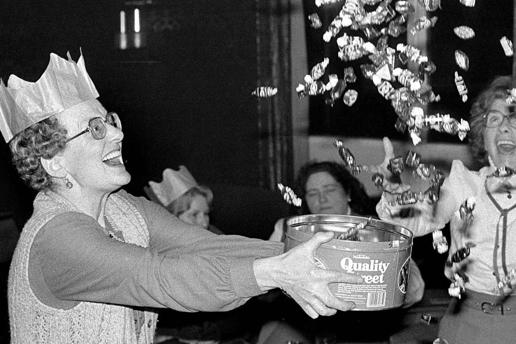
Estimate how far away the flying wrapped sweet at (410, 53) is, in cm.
392.3
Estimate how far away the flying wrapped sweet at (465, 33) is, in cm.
410.0
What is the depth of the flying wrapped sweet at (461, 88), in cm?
399.3
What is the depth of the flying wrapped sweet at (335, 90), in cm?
402.7
